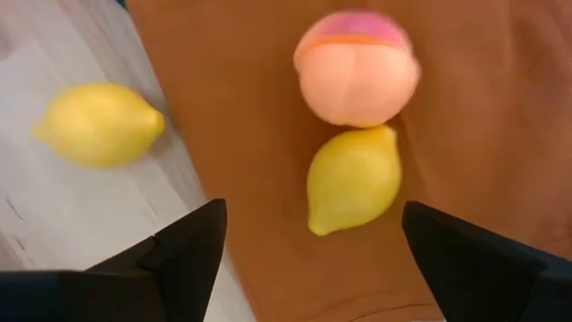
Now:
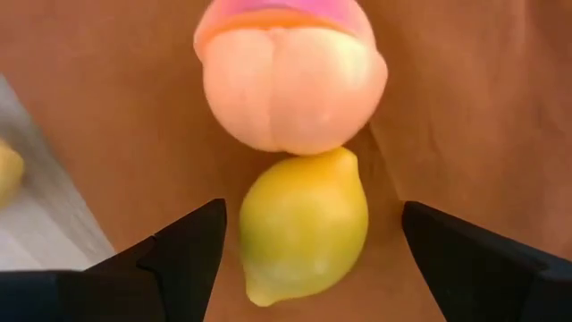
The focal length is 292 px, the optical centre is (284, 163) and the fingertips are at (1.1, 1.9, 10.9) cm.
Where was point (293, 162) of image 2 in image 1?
[351, 135]
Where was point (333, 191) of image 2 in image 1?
[378, 152]
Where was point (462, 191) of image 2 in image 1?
[466, 168]
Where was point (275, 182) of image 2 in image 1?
[341, 145]
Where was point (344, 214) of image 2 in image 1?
[384, 170]
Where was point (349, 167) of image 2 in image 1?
[390, 138]
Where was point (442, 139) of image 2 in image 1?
[452, 127]
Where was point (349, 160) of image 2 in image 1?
[390, 133]
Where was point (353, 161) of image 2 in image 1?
[393, 134]
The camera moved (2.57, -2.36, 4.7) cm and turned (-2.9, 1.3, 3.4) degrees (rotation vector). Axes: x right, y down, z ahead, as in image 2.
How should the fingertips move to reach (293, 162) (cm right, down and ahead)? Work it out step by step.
Same point in image 1: (351, 135)
Lens distortion: small
With the camera's turn undone = (351, 135) rotated by (2.9, -1.3, -3.4) degrees = (342, 116)
Parallax in x = 342 - 293 = 49 px
Pixels from centre = 342 - 284 = 58 px
Depth = (focal length · move right - pixels from centre · move ahead) / parallax = (292 · 2.57 - 58 · 4.7) / 49 = (750.44 - 272.6) / 49 = 477.84 / 49 = 9.8 cm
Right of the camera = (x - centre x) · depth / focal length = (293 - 284) · 9.8 / 292 = 0.3 cm
Down from the camera = (y - centre y) · depth / focal length = (162 - 163) · 9.8 / 292 = 0.0 cm
Offset = (right, down, depth) - fingertips = (0.3, 0.0, 9.8) - (1.1, 1.9, 10.9) = (-0.8, -1.9, -1.1) cm
Between the fingers? no
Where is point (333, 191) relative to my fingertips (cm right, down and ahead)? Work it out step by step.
Same point in image 1: (378, 152)
Lens distortion: small
With the camera's turn undone = (378, 152) rotated by (2.9, -1.3, -3.4) degrees = (370, 132)
Parallax in y = 132 - 191 = -59 px
Pixels from centre = 132 - 163 = -31 px
Depth = (focal length · move down - pixels from centre · move ahead) / parallax = (292 · (-2.36) - (-31) · 4.7) / (-59) = (-689.12 - (-145.7)) / (-59) = -543.42 / (-59) = 9.2 cm
Right of the camera = (x - centre x) · depth / focal length = (333 - 284) · 9.2 / 292 = 1.5 cm
Down from the camera = (y - centre y) · depth / focal length = (191 - 163) · 9.2 / 292 = 0.9 cm
Offset = (right, down, depth) - fingertips = (1.5, 0.9, 9.2) - (1.1, 1.9, 10.9) = (0.4, -1.0, -1.7) cm
Between the fingers? maybe
